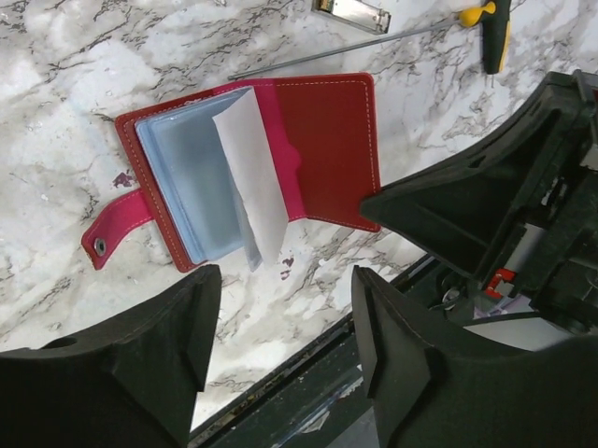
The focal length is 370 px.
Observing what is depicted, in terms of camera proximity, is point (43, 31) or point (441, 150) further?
point (441, 150)

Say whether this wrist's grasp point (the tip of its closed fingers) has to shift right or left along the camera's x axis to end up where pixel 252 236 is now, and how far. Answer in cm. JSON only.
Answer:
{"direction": "left", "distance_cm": 2.0}

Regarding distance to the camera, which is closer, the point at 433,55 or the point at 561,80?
the point at 561,80

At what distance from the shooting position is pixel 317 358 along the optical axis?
1.174 ft

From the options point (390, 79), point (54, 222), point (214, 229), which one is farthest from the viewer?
point (390, 79)

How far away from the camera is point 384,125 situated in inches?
11.65

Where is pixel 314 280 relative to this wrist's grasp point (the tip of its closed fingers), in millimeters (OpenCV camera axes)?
(17, 26, 167)

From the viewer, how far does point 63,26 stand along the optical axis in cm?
17.1

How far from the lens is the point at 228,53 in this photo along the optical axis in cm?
21.4

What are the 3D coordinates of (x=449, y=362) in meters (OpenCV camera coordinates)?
(0.021, 0.020, 0.053)

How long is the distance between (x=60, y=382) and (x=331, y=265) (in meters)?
0.276

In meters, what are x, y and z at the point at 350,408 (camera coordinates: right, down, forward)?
(0.055, 0.202, 0.409)

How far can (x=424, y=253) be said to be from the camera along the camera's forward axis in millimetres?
386

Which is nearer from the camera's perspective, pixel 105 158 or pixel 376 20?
pixel 105 158

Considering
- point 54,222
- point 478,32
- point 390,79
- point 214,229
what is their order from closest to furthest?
point 54,222
point 214,229
point 390,79
point 478,32

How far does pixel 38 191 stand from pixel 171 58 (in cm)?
10.0

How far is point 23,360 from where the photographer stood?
0.044 m

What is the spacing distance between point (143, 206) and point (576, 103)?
219mm

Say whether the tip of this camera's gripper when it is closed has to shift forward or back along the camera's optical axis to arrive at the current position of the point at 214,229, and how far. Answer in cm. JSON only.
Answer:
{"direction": "forward", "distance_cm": 8.7}

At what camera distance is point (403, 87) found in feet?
0.959

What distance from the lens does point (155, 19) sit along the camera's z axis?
189 mm

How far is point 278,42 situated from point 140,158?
11.1cm

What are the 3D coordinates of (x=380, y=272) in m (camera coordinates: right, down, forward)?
(0.077, 0.043, 0.358)

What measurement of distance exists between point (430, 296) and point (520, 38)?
0.278 metres

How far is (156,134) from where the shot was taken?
0.654 ft

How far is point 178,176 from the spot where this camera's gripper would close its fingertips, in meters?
0.104

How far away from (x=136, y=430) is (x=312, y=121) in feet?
0.603
